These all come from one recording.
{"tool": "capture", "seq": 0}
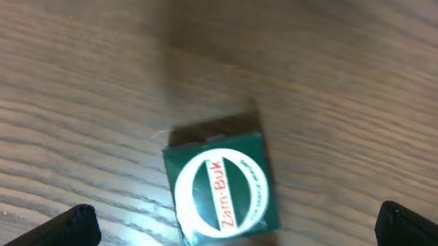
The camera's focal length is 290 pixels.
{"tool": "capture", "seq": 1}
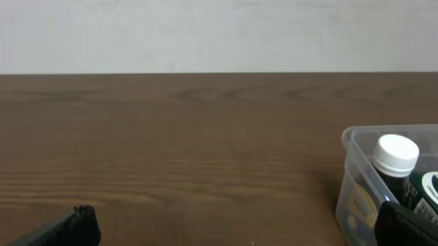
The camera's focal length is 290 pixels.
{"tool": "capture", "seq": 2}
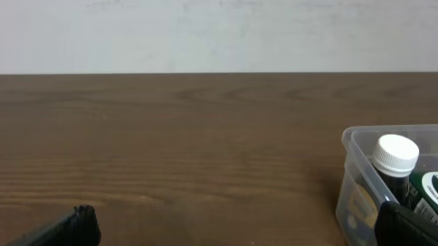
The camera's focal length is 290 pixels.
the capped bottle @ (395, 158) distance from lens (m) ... 0.217
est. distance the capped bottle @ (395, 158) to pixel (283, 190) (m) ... 0.145
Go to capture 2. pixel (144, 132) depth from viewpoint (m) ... 0.435
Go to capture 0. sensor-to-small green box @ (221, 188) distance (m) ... 0.179
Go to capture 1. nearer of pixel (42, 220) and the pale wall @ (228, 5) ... pixel (42, 220)
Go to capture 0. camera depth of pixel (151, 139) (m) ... 0.204
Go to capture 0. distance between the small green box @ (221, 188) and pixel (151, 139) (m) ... 0.060
